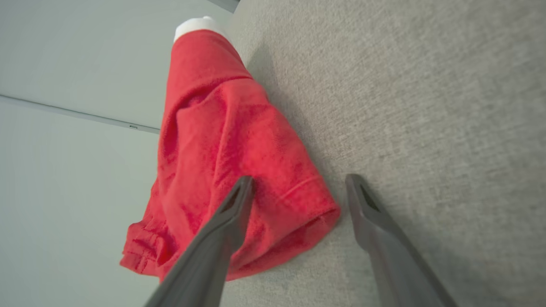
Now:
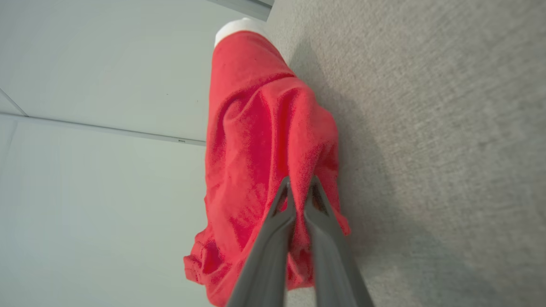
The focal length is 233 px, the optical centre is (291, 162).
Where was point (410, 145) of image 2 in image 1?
[334, 152]
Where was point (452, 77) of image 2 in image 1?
[366, 102]
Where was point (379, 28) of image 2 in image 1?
[320, 49]
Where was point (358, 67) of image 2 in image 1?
[302, 80]
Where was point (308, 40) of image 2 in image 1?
[265, 46]
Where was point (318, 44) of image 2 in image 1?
[273, 52]
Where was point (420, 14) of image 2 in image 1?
[350, 45]
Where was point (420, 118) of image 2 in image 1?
[342, 131]
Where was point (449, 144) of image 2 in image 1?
[359, 155]
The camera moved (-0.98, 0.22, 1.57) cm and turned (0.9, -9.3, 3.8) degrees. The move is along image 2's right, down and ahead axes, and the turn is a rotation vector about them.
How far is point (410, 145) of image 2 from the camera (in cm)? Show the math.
Same point in image 1: (334, 152)
Lens distortion: small
Without the rotation = (334, 152) rotated by (-0.9, 9.3, -3.8) degrees = (374, 151)
Disparity in x = 374 − 410 = -36 px
Pixels from centre = 374 − 291 = 83 px
Depth = (focal length × move right − pixels from centre × move ahead) / disparity = (233 × (-0.98) − 83 × 1.57) / (-36) = (-228.34 − 130.31) / (-36) = -358.65 / (-36) = 10.0 cm
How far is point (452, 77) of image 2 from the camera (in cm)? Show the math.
Same point in image 1: (366, 102)
Lens distortion: small
Without the rotation = (366, 102) rotated by (-0.9, 9.3, -3.8) degrees = (406, 96)
Disparity in x = 406 − 452 = -46 px
Pixels from centre = 406 − 291 = 115 px
Depth = (focal length × move right − pixels from centre × move ahead) / disparity = (233 × (-0.98) − 115 × 1.57) / (-46) = (-228.34 − 180.55) / (-46) = -408.89 / (-46) = 8.9 cm
